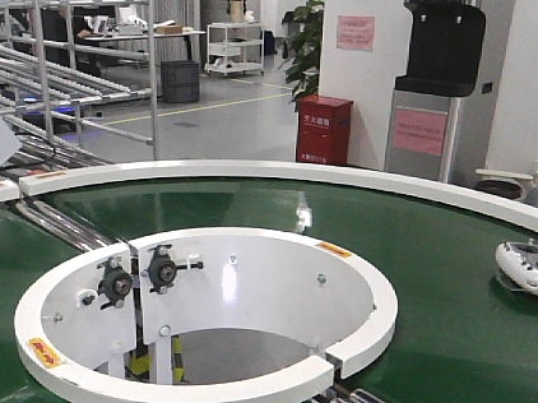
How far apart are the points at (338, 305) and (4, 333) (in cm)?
62.0
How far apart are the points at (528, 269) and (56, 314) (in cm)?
84.7
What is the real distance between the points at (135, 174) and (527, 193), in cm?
150.3
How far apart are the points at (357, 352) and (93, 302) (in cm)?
53.9
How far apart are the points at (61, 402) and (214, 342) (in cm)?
157.4
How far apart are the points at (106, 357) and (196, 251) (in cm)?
28.9
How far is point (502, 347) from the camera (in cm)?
99.9
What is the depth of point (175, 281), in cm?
133.7
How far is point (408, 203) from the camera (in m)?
1.659
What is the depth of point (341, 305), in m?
1.221
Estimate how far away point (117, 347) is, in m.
1.289
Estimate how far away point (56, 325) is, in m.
1.105
